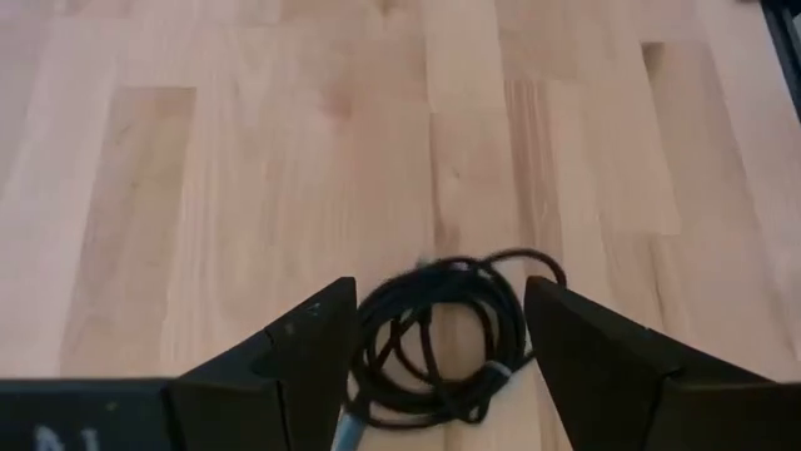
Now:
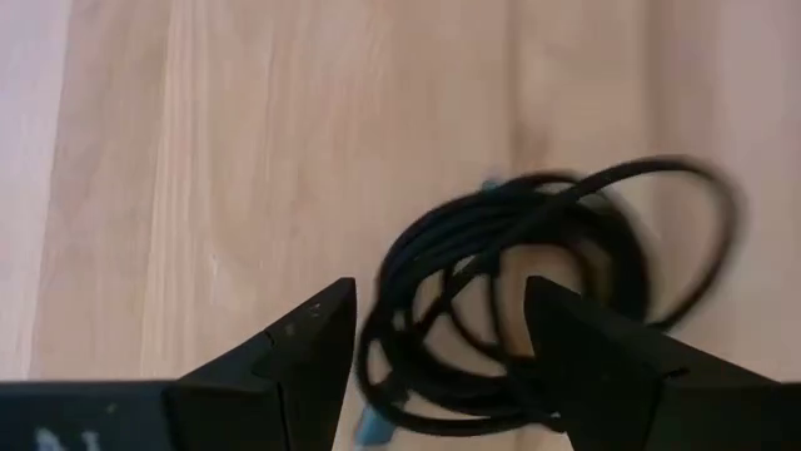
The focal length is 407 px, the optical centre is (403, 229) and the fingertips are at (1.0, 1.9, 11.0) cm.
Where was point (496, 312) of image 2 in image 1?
[428, 349]
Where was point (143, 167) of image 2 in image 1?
[160, 254]
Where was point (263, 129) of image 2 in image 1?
[260, 225]
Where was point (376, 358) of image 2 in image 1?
[350, 383]
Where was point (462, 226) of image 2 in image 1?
[405, 288]
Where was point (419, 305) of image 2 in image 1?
[378, 344]
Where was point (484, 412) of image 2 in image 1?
[426, 412]
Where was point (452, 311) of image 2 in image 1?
[399, 348]
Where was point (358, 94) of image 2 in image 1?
[330, 199]
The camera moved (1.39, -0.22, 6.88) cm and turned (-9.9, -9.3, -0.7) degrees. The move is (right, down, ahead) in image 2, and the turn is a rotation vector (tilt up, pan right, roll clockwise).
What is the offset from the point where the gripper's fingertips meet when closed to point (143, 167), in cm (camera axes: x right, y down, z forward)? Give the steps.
Match in image 1: (160, 254)
Lens distortion: small
With the camera's turn undone = (160, 254) rotated by (9.9, 9.3, 0.7) degrees = (242, 182)
Shift in x = 242 - 143 = 99 px
Pixels from centre = 242 - 403 = -161 px
Depth = (focal length * move right - pixels from centre * move ahead) / shift = (407 * 1.39 - (-161) * 6.88) / 99 = (565.73 - (-1107.68)) / 99 = 1673.41 / 99 = 16.9 cm
Right of the camera = (x - centre x) * depth / focal length = (143 - 403) * 16.9 / 407 = -10.8 cm
Down from the camera = (y - centre y) * depth / focal length = (167 - 229) * 16.9 / 407 = -2.6 cm
From the fingertips = (right, down, depth) - fingertips = (-10.8, -2.6, 16.9) - (1.0, 1.9, 11.0) = (-11.8, -4.5, 5.9) cm
If I closed now, would that point be between the fingertips? no
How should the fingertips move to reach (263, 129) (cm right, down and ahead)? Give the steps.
Match in image 1: (260, 225)
Lens distortion: small
With the camera's turn undone = (260, 225) rotated by (9.9, 9.3, 0.7) degrees = (330, 154)
Shift in x = 330 - 263 = 67 px
Pixels from centre = 330 - 403 = -73 px
Depth = (focal length * move right - pixels from centre * move ahead) / shift = (407 * 1.39 - (-73) * 6.88) / 67 = (565.73 - (-502.24)) / 67 = 1067.97 / 67 = 15.9 cm
Right of the camera = (x - centre x) * depth / focal length = (263 - 403) * 15.9 / 407 = -5.5 cm
Down from the camera = (y - centre y) * depth / focal length = (129 - 229) * 15.9 / 407 = -3.9 cm
From the fingertips = (right, down, depth) - fingertips = (-5.5, -3.9, 15.9) - (1.0, 1.9, 11.0) = (-6.5, -5.8, 4.9) cm
If I closed now, would that point be between the fingertips? no
